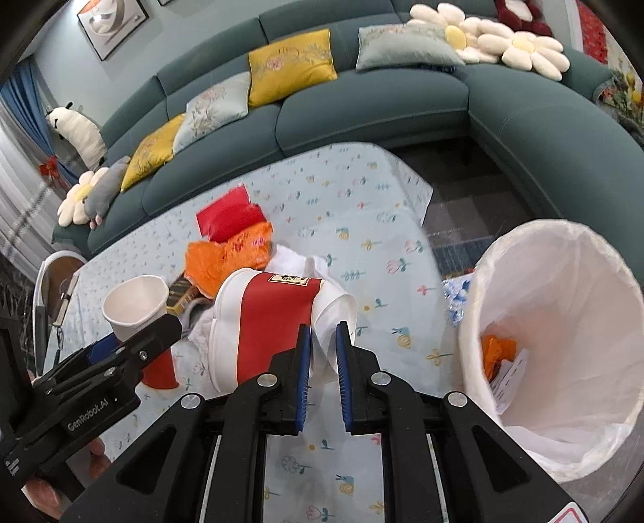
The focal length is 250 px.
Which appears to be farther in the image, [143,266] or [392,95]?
[392,95]

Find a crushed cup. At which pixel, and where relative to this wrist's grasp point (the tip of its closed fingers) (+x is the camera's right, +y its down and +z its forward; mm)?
(273,322), offset (-29, -7, 9)

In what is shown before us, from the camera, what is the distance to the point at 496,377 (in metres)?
0.291

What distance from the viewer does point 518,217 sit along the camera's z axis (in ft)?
2.226

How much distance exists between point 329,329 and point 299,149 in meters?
0.774

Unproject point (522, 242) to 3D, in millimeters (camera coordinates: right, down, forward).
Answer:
(189, -27, 182)

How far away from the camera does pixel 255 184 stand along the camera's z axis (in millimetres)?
414

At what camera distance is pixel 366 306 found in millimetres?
225

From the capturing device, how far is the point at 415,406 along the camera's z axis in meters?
0.064

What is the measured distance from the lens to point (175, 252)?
388 mm

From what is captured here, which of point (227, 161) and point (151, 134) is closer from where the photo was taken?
point (227, 161)

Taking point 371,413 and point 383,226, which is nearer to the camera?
point 371,413

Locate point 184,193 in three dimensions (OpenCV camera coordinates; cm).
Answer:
(-55.4, -30.8, 85.4)

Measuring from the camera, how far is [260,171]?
441 mm

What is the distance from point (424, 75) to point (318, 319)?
3.113ft

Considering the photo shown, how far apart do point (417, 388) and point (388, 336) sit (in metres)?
0.052

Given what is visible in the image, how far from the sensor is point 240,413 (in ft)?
0.200

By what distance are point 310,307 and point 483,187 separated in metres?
0.976
